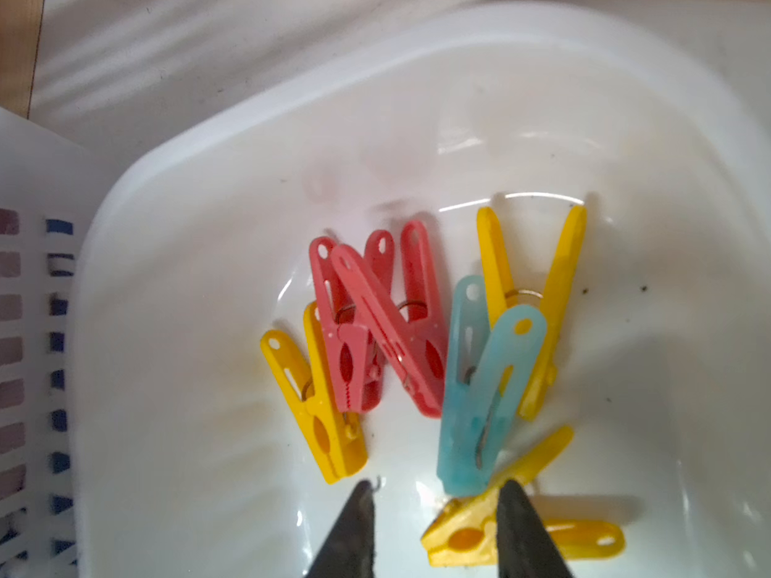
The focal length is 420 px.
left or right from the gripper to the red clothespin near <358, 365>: Left.
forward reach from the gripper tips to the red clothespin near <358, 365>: 0.041 m.
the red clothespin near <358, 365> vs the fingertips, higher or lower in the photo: Higher.
